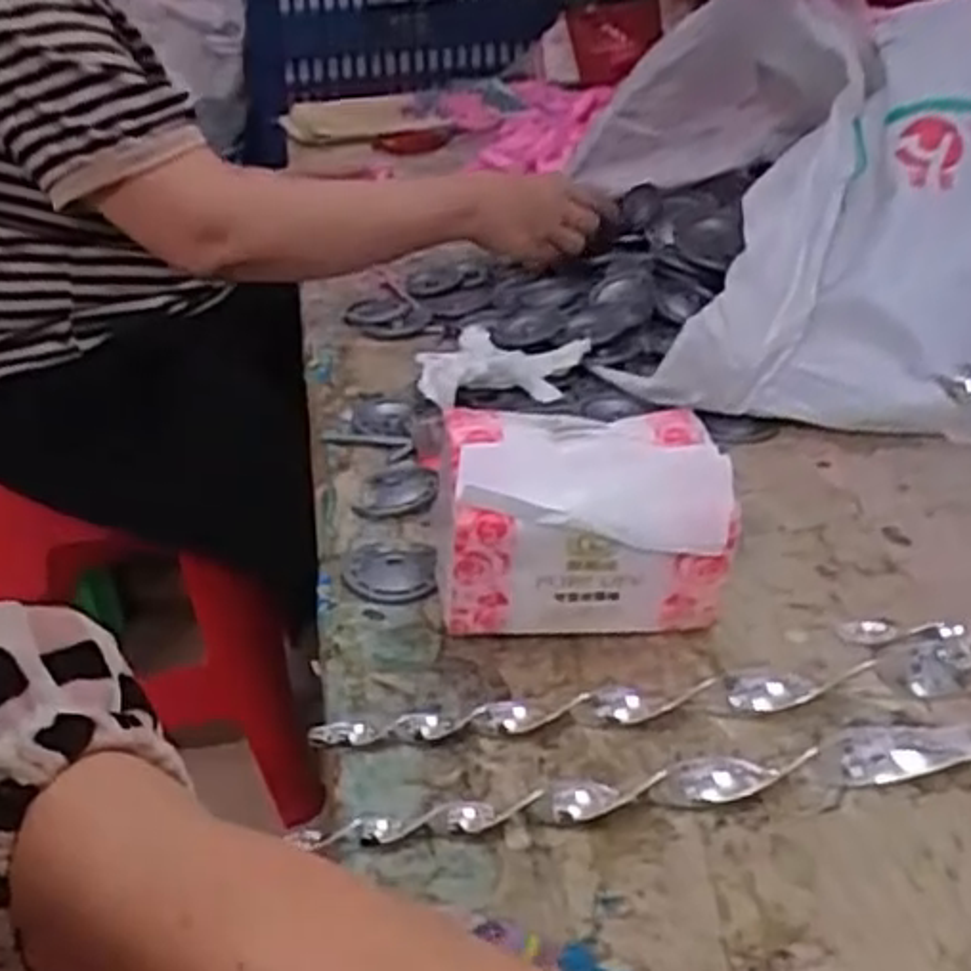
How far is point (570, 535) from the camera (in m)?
0.504
